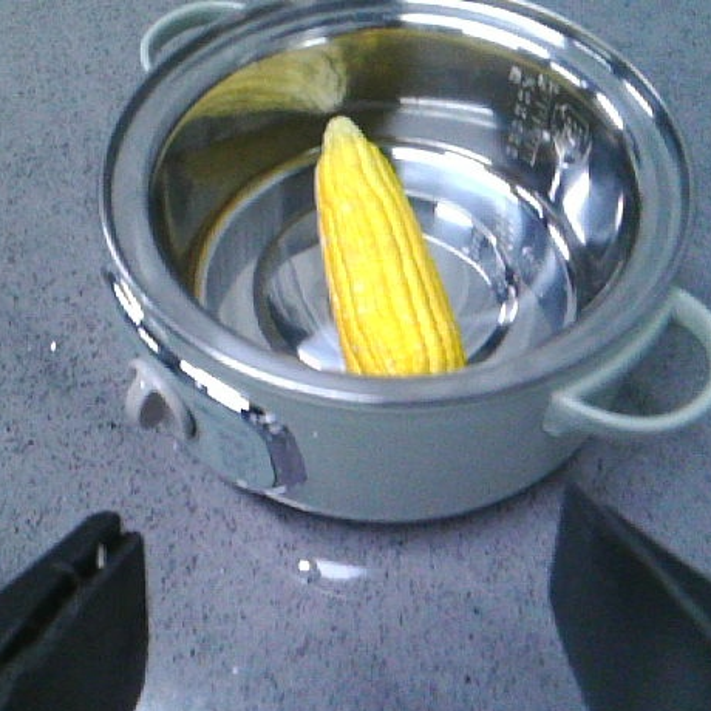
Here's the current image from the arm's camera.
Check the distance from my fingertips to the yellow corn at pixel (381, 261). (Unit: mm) approx. 225 millimetres
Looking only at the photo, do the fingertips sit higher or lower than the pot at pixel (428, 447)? lower
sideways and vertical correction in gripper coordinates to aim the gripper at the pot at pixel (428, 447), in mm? right by 31 millimetres, then down by 55 millimetres
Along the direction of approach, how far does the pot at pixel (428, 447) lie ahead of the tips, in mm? approx. 144 millimetres
